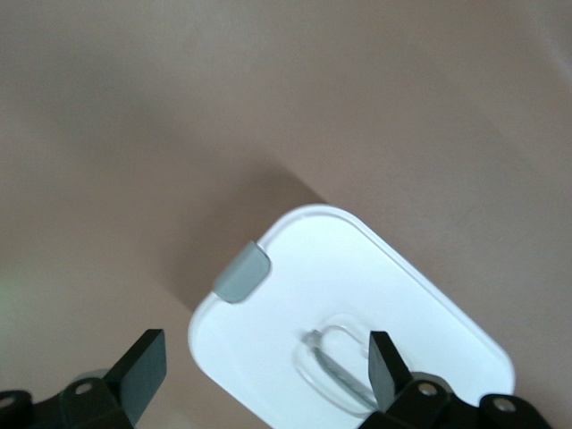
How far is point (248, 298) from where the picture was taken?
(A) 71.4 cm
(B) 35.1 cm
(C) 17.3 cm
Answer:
B
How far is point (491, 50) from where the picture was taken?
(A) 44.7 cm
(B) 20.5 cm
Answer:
A
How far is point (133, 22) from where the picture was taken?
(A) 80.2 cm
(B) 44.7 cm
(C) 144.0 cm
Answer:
B
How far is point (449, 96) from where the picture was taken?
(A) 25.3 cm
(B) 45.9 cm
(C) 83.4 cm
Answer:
B
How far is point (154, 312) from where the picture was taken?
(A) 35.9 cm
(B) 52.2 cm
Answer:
B
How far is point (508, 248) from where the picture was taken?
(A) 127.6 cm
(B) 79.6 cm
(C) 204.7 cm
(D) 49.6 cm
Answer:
D
